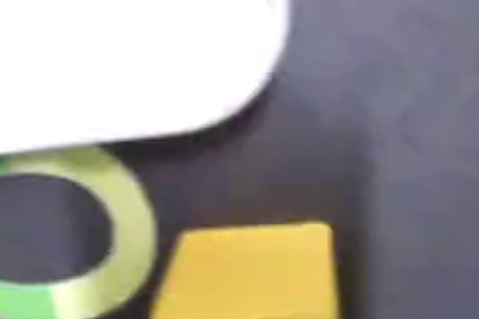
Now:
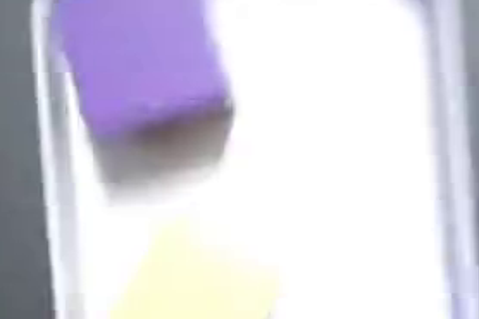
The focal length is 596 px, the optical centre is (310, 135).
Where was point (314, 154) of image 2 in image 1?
out of view
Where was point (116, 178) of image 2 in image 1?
out of view
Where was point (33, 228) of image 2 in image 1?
out of view
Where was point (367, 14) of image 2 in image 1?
out of view
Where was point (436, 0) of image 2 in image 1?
out of view
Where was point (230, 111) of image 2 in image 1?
out of view
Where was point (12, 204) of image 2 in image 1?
out of view
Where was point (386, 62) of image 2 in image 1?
out of view
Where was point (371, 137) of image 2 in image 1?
out of view
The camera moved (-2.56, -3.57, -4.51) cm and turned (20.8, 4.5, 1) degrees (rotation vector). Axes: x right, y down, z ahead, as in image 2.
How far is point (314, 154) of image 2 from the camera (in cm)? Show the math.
Same point in image 1: out of view, so can't triangulate
Estimated depth ≈ 11.6 cm
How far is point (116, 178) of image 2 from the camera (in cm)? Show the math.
Same point in image 1: out of view, so can't triangulate
Estimated depth ≈ 11.2 cm
